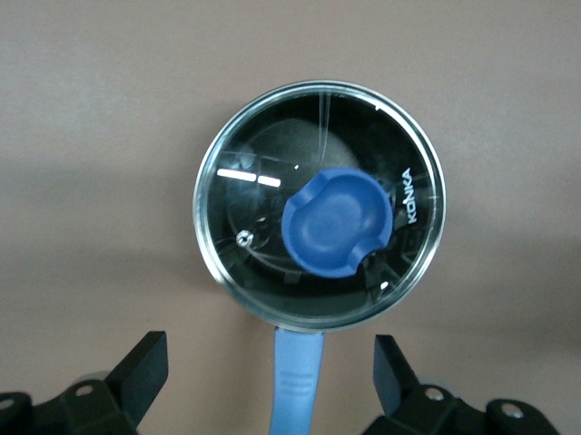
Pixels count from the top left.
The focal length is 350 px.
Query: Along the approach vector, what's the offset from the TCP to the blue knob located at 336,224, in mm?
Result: about 33 millimetres
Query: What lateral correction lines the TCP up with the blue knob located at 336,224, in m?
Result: 0.034 metres right
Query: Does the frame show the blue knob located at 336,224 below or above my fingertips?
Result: above
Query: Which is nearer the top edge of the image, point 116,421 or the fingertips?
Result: the fingertips
